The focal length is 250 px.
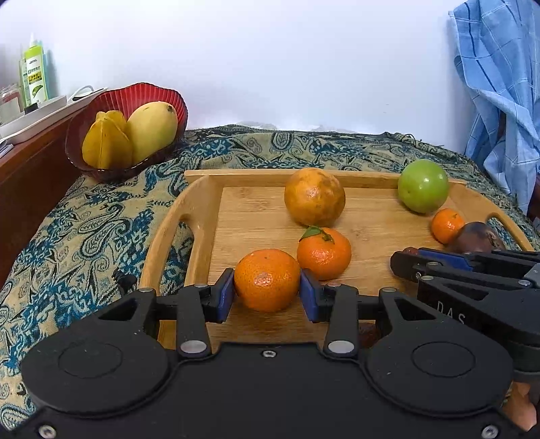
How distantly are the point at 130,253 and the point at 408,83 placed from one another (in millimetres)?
671

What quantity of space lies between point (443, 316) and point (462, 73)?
2.223 ft

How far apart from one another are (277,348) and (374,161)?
36.9 centimetres

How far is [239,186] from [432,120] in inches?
23.84

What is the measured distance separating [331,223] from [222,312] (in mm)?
135

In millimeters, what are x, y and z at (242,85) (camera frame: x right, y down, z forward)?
(-58, -285, 512)

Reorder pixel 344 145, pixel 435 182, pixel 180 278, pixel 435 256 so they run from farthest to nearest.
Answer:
pixel 344 145 > pixel 435 182 > pixel 180 278 > pixel 435 256

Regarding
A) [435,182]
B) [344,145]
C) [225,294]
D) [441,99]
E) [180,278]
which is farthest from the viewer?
[441,99]

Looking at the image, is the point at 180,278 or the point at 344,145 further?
the point at 344,145

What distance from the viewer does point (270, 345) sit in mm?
62

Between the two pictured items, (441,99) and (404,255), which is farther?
(441,99)

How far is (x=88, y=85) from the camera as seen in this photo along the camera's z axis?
45.5 cm

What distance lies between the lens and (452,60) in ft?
1.47

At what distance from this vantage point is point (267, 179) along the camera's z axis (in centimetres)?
27.0

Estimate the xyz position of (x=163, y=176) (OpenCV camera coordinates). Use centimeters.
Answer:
(-12.9, -4.5, 28.9)

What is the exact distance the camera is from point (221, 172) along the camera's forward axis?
26.8 centimetres

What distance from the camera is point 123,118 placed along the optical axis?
0.29 metres

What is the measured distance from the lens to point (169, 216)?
0.18 m

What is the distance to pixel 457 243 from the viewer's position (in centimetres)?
16.5

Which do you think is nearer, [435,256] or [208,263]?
[435,256]

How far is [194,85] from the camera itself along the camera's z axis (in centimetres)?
50.3

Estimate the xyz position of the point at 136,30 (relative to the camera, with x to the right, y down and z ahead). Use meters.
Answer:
(-0.302, -0.418, 0.404)

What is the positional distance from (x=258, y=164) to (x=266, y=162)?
0.01 m
